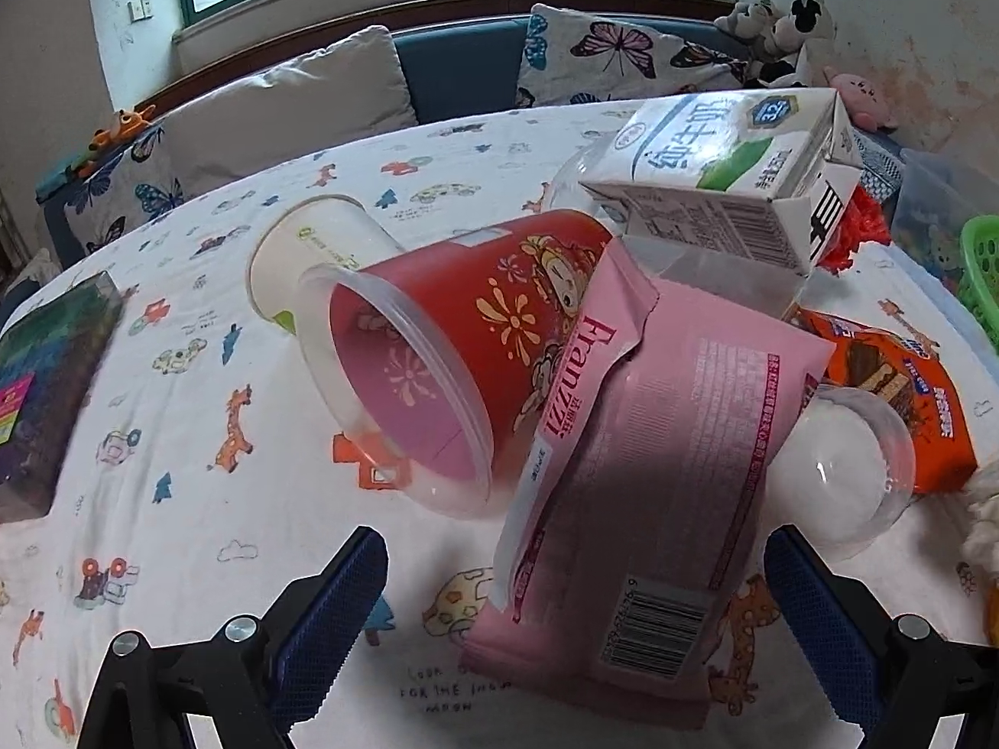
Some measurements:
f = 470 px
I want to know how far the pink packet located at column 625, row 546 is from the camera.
Roughly 0.11 metres from the viewpoint.

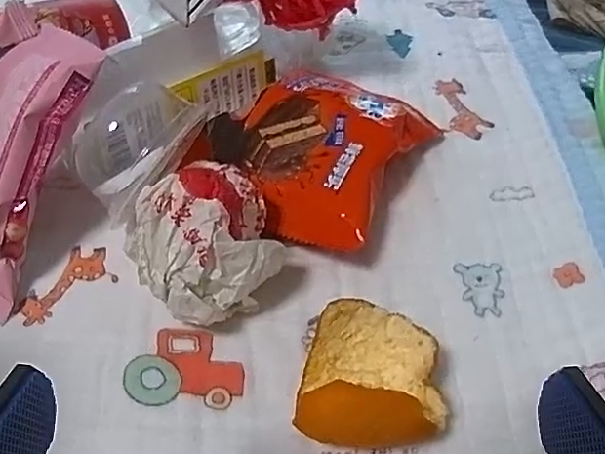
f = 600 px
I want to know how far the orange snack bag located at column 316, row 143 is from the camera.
Roughly 0.26 metres from the viewpoint.

